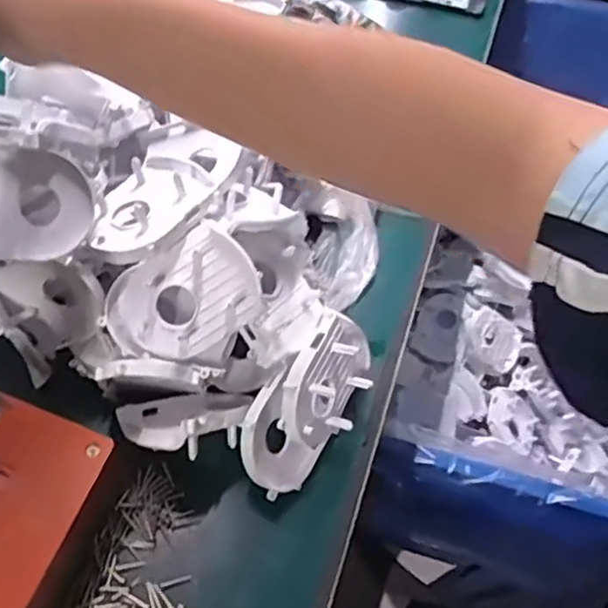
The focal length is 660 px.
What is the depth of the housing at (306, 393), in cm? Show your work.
Edges: (364, 333), (249, 478)
Actual size ≈ 11.9 cm
Size in pixels = √((364 − 249)² + (478 − 333)²) = 185 px
Distance = focal length × actual size ÷ size in pixels = 660 × 11.9 ÷ 185 = 42.5 cm
